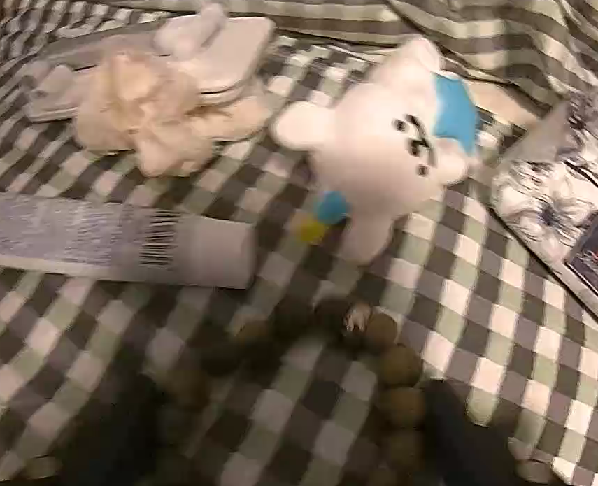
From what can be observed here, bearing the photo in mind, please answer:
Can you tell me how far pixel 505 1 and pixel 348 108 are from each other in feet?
0.439

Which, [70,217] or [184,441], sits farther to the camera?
[70,217]

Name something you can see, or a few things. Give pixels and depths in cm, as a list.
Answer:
- crumpled tissue (143, 114): 12.9 cm
- white tube (109, 239): 12.6 cm
- white plush toy (389, 142): 12.0 cm

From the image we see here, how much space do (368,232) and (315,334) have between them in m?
0.037

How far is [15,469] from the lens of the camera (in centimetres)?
8.8

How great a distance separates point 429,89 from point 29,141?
0.538ft

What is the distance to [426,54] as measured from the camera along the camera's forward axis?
0.132m

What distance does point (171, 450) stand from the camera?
3.98 inches

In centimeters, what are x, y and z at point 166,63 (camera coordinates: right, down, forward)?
(-4.5, -6.3, 13.6)

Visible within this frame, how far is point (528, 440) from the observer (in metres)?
0.107

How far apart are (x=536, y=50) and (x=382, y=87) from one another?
115mm

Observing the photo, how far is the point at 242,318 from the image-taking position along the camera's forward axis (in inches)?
4.95

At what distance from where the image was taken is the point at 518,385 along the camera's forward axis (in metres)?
0.117

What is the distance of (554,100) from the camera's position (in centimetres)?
18.2

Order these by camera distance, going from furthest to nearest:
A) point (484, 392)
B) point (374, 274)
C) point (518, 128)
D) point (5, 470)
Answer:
point (518, 128)
point (374, 274)
point (484, 392)
point (5, 470)

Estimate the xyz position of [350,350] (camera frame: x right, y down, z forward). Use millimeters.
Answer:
(15, 31, 122)

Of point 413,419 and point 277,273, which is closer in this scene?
point 413,419

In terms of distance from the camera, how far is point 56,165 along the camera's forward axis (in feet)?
0.502
